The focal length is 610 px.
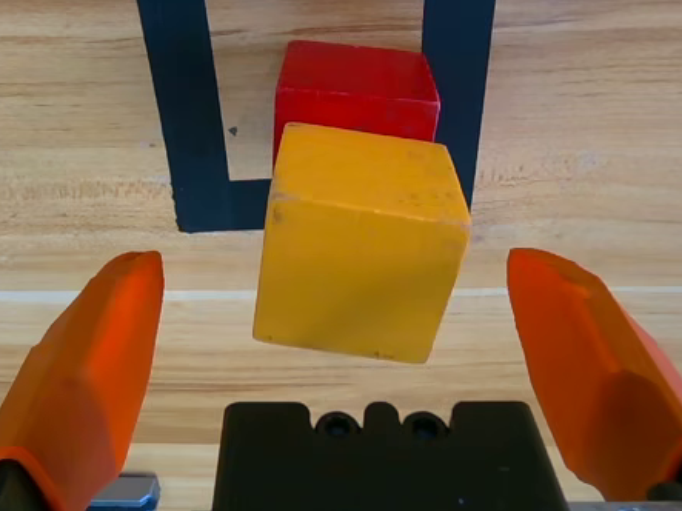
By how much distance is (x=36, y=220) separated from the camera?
212 mm

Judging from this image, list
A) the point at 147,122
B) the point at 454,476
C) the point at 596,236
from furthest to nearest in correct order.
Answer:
the point at 596,236, the point at 147,122, the point at 454,476

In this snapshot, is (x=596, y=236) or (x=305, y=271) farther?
(x=596, y=236)

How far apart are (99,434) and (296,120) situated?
3.24 inches

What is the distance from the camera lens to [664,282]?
0.226 meters

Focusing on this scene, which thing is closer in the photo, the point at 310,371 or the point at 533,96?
the point at 533,96

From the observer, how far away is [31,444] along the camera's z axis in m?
0.085

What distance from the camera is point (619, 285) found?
22.7cm

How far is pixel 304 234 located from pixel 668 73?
0.131 metres

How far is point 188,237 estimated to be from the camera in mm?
216

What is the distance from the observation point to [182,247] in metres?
0.218

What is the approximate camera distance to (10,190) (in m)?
0.205

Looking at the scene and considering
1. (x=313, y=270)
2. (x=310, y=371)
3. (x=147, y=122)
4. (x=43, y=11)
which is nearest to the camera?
(x=313, y=270)

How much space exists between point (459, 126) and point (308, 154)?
0.077 metres

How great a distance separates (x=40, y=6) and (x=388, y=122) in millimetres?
110

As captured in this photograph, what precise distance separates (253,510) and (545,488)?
35 mm

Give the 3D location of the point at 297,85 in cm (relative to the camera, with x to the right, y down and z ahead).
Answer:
(-1.1, -4.1, 14.5)

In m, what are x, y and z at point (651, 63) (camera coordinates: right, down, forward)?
(0.091, -0.056, 0.179)

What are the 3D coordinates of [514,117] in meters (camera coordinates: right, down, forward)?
(0.054, -0.043, 0.189)

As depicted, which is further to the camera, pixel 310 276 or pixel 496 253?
pixel 496 253

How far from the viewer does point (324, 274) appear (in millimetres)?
125

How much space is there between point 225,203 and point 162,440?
13.6 cm

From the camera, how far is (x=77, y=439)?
9.7 cm
